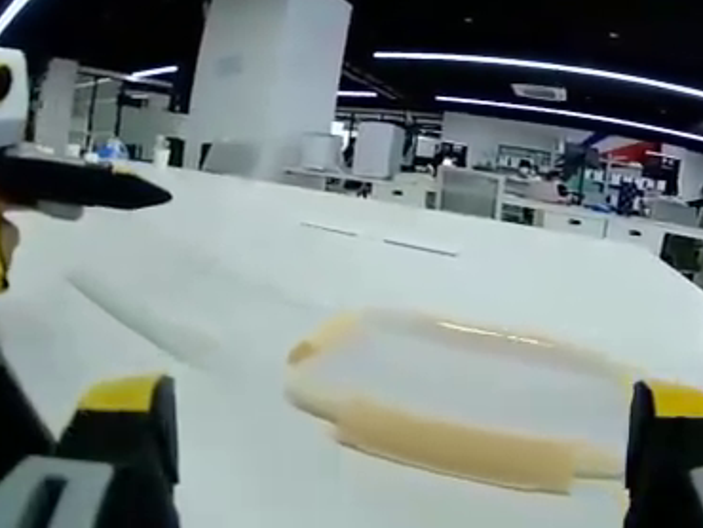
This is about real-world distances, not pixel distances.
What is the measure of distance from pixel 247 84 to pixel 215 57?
0.57 metres

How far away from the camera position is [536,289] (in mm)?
469

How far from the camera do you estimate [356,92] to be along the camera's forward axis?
4.86 metres

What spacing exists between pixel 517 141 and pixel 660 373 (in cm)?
502.7

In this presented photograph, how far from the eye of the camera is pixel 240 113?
3.18 metres

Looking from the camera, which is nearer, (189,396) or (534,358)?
(189,396)

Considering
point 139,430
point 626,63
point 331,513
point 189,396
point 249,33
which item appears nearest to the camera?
point 139,430

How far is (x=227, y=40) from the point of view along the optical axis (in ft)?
10.44

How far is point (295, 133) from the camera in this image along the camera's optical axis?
3.38 m

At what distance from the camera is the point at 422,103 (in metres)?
4.65

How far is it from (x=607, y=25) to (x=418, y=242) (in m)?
3.89

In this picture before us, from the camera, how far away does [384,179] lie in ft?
9.03

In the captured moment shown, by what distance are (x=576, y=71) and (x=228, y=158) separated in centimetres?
406.2

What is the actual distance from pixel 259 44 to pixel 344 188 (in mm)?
1504

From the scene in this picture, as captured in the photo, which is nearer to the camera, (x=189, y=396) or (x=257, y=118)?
(x=189, y=396)

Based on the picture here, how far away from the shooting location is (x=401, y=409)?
0.21 meters

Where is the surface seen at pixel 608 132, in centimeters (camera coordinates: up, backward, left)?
(164.5, -421.2, -331.9)

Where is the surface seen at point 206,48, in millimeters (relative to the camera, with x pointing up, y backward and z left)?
(2018, -3301, 1473)

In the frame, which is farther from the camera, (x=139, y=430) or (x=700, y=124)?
(x=700, y=124)

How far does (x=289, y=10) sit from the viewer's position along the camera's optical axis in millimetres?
2906

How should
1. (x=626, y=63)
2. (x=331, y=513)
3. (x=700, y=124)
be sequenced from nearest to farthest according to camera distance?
(x=331, y=513)
(x=626, y=63)
(x=700, y=124)

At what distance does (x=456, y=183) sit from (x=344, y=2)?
2.55 m

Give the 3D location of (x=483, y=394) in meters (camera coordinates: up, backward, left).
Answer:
(-0.082, -0.229, -0.079)
